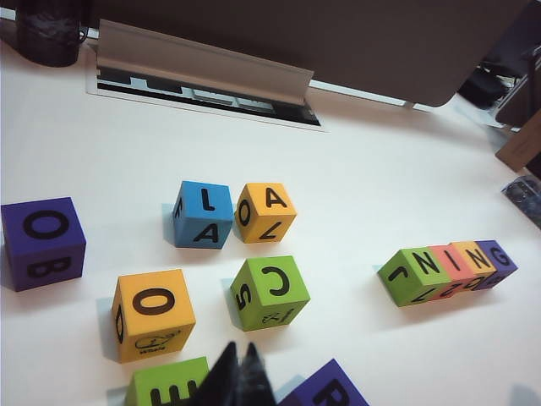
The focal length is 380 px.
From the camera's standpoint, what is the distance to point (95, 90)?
527 mm

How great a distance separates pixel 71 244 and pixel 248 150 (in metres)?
0.310

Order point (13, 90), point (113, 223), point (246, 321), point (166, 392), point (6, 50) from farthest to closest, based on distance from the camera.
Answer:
point (6, 50) > point (13, 90) > point (113, 223) > point (246, 321) > point (166, 392)

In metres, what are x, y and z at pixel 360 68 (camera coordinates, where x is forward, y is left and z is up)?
(0.781, -0.168, 0.276)

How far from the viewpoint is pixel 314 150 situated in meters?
0.640

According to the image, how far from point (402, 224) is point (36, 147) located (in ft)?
1.625

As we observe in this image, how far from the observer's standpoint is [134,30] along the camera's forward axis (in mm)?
577

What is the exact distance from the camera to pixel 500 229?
0.700 m

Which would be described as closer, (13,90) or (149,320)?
(149,320)

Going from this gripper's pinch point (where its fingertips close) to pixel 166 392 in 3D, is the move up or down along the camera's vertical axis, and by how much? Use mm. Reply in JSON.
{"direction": "down", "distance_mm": 88}

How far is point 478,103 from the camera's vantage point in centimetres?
120.0

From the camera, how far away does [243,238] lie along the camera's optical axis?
0.441 m

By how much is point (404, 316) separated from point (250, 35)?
0.509m

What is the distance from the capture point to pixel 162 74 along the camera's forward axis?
62.3cm

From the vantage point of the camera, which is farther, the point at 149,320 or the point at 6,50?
the point at 6,50

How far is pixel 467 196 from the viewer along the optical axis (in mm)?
740

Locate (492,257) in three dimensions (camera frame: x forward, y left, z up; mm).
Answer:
(531, -296, -74)

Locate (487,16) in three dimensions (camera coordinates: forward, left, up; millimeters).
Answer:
(771, -420, 376)

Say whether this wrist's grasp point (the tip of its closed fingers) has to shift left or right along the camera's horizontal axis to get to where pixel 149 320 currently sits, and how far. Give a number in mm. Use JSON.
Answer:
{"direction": "left", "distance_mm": 86}

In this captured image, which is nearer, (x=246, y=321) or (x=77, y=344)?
(x=77, y=344)

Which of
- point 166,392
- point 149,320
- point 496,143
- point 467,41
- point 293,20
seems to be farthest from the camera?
point 496,143

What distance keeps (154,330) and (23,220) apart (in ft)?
0.442

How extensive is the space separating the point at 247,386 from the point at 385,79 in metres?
0.836

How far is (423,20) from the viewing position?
0.737 m

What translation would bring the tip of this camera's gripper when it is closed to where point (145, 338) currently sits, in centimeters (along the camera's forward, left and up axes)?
(19.2, 8.9, -6.2)

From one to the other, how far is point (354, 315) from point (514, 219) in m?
0.502

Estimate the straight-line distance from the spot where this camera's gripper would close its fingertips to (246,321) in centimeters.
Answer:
27.5
